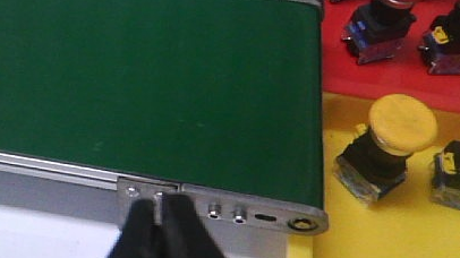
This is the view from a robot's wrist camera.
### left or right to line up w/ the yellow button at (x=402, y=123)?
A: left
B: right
B: right

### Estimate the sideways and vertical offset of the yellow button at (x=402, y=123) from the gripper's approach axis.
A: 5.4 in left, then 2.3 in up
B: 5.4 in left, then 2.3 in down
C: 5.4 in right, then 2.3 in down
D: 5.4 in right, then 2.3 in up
C: 5.4 in right, then 2.3 in down

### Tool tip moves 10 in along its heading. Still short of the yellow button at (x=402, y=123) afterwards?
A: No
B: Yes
A: No

